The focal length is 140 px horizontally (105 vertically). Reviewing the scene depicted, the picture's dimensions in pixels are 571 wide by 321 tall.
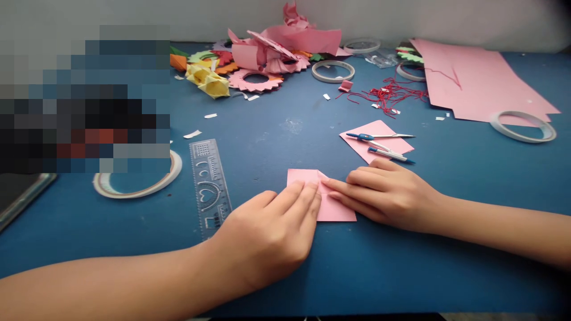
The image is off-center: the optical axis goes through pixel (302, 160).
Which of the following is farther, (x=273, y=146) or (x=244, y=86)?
(x=244, y=86)

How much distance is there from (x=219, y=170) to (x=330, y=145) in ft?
0.53

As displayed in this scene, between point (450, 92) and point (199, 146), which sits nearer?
point (199, 146)

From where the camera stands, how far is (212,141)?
0.20m

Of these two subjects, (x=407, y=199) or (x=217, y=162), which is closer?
(x=407, y=199)

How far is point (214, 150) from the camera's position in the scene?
19.5 centimetres

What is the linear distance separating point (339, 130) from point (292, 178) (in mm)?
122

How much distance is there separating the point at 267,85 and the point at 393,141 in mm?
248

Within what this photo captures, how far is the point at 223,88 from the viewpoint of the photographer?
0.24 metres

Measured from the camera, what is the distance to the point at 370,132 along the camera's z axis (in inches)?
8.36

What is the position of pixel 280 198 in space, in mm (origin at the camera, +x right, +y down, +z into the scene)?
(-19, 45, 123)

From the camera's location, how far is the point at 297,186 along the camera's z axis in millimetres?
150

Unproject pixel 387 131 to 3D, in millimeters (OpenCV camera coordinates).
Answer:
(135, -62, 220)

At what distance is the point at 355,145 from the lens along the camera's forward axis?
207mm

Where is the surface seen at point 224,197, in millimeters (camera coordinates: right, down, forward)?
(-92, 59, 167)

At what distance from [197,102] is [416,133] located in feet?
1.20

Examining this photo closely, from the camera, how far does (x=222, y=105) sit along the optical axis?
0.777ft

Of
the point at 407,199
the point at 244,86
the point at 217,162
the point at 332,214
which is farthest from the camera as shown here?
the point at 244,86

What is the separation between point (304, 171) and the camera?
0.18 meters

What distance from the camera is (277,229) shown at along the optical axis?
9.7cm

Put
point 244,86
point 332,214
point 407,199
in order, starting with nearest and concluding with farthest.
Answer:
point 407,199 < point 332,214 < point 244,86

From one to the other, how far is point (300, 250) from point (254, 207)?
5.1cm

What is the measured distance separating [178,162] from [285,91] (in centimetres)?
22.9
